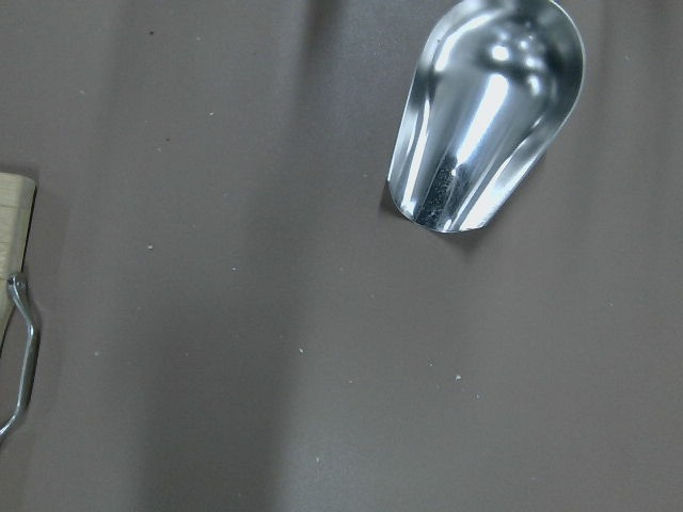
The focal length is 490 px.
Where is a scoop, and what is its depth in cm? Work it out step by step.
Position in the image: (487, 118)
Endpoints: (410, 88), (555, 136)
Apparent size = √((555 - 410)² + (136 - 88)²) = 153 px
Actual size ≈ 9.3 cm
Depth = focal length · actual size / apparent size = 490 · 9.3 / 153 = 29.8 cm
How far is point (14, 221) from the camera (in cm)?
30.4
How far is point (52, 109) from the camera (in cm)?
32.4
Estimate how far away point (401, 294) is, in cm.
32.3
